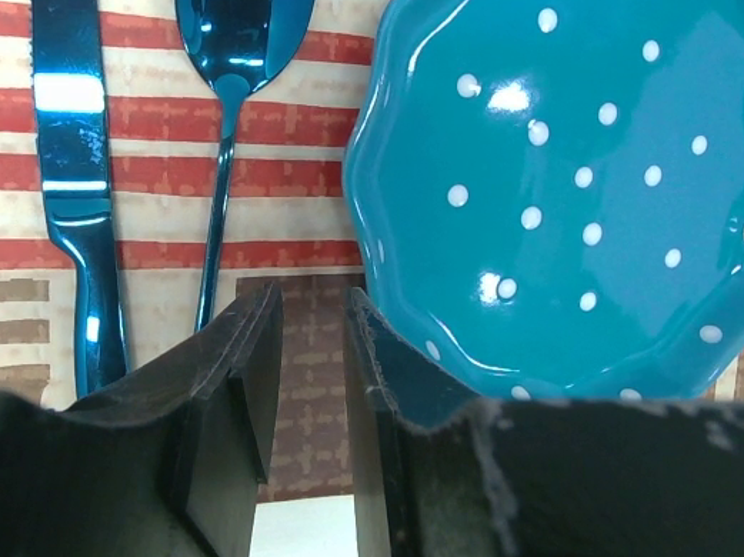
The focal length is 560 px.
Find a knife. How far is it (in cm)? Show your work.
Position in the image: (70, 106)
Edges: (38, 143), (108, 137)
Apparent span = √((108 - 38)² + (143 - 137)²) = 70 px
Actual span ≈ 2.0 cm
Distance = focal length · actual span / apparent span = 560 · 2.0 / 70 = 16.0 cm
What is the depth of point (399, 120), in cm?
18.3
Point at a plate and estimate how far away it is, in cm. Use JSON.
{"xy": [563, 166], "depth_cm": 20.3}
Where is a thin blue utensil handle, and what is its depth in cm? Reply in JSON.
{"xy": [86, 240], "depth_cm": 16.9}
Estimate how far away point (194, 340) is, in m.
0.10
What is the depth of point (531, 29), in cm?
19.0
